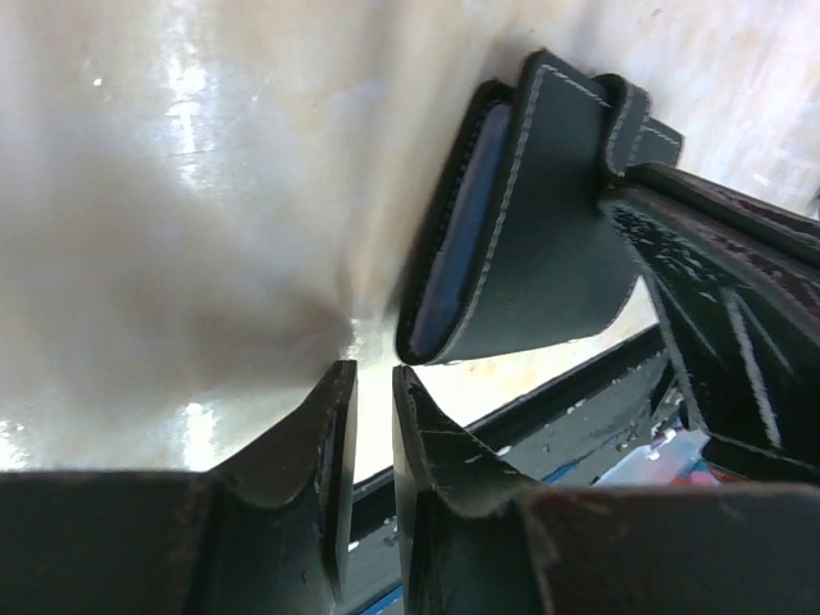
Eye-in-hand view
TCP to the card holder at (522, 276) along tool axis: 22 mm
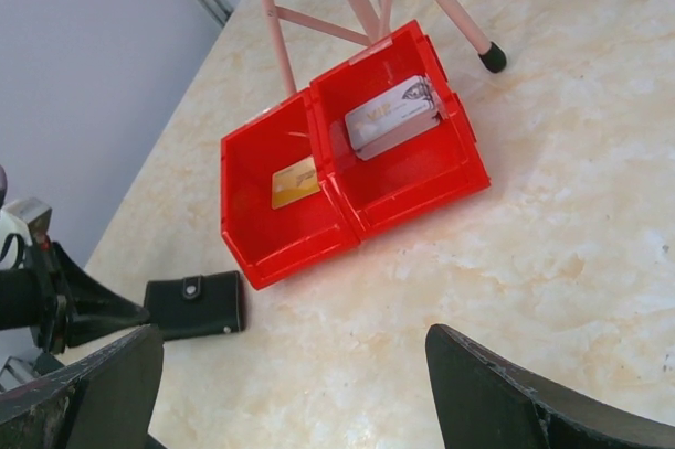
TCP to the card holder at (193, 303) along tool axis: 219 mm
